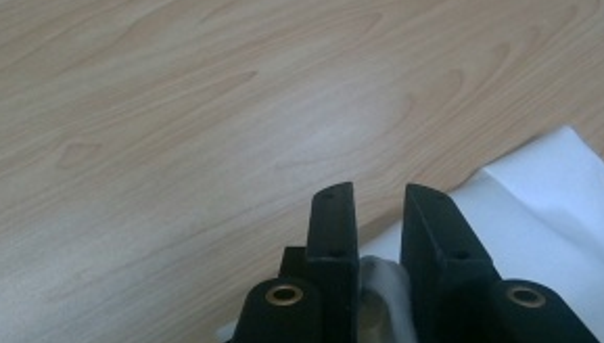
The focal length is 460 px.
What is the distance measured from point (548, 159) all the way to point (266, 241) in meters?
0.174

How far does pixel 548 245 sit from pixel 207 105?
7.85 inches

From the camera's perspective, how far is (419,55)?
0.950 ft

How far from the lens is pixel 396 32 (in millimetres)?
296

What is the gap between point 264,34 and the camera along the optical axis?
27.9 cm

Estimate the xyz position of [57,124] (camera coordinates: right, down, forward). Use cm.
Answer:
(-12.0, -2.3, 23.3)

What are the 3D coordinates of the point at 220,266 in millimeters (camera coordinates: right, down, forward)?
(-37, 44, 211)

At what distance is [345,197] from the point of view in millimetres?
95

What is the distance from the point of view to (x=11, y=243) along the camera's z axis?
0.204 meters

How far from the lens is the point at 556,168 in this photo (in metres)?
0.259

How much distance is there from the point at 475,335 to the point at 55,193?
204 millimetres

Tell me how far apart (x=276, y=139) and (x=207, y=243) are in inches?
2.64

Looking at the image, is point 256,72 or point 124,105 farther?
point 256,72

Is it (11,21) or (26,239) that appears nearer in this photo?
(26,239)

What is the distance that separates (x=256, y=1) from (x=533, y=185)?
0.664 ft

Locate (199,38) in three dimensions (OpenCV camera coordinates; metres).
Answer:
(-0.059, -0.077, 0.271)

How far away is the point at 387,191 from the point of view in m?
0.240

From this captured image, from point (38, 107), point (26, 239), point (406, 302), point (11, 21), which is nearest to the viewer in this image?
point (406, 302)

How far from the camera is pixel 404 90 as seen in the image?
0.274m

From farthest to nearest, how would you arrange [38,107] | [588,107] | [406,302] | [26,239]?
[588,107]
[38,107]
[26,239]
[406,302]

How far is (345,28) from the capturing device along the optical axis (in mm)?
291

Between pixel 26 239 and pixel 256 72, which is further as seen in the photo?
pixel 256 72

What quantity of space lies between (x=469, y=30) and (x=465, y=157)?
104mm
